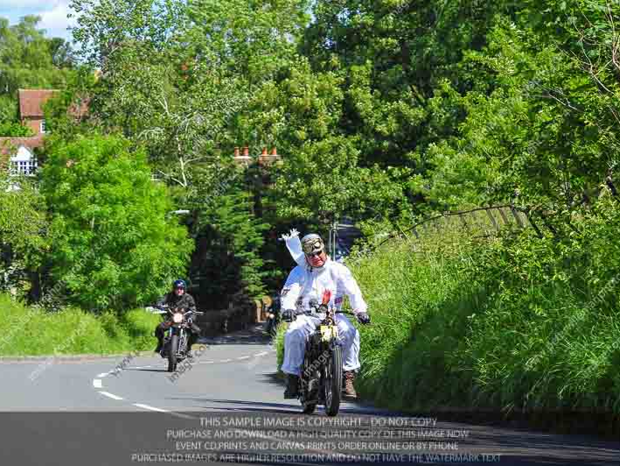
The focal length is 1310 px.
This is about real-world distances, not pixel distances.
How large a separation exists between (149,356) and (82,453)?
32706 mm

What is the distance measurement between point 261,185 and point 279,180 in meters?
9.41

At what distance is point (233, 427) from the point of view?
11419 millimetres

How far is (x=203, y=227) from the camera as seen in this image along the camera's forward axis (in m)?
59.4

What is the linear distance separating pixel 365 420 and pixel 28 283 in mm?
34053

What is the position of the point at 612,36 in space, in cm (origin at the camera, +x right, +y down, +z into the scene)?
(361, -234, 1555)

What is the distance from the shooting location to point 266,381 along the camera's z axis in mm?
24771

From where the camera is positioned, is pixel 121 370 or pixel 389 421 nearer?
pixel 389 421

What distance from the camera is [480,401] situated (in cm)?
1378

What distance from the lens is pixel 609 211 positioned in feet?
45.7

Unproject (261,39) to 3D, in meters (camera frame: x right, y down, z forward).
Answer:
(-2.46, -9.88, 66.89)

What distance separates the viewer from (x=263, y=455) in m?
9.09

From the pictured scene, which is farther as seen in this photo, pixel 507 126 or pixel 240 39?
pixel 240 39

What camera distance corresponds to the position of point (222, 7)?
67.7 metres

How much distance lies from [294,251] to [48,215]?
31852mm

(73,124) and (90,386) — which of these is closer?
(90,386)

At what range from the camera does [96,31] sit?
217ft

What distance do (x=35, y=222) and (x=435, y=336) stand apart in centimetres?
2916

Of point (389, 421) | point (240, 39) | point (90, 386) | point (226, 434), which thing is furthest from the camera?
point (240, 39)

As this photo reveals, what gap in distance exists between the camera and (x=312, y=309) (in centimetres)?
1367

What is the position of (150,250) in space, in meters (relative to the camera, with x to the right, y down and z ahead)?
(-5.50, 0.59, 45.13)

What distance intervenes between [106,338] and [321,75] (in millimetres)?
14817

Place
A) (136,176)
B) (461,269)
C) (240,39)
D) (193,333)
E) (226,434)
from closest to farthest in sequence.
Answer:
(226,434) → (461,269) → (193,333) → (136,176) → (240,39)
